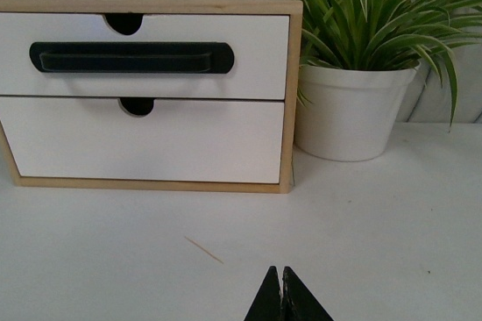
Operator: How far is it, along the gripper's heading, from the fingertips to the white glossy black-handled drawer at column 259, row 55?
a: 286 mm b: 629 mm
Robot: a: 286 mm
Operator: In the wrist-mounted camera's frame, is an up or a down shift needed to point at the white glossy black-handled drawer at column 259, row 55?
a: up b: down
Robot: a: up
